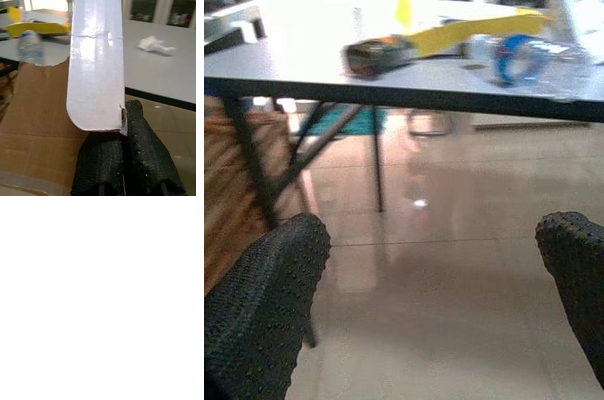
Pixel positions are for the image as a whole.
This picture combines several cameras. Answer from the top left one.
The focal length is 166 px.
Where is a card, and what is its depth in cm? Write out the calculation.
Pixel: (96, 61)
Opposite edges: (69, 67), (123, 67)
Apparent size = 123 - 69 = 54 px
Actual size: about 2.5 cm
Depth = focal length * actual size / apparent size = 166 * 2.5 / 54 = 7.7 cm
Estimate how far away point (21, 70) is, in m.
0.202
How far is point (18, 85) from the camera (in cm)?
19.4
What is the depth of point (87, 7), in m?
0.097
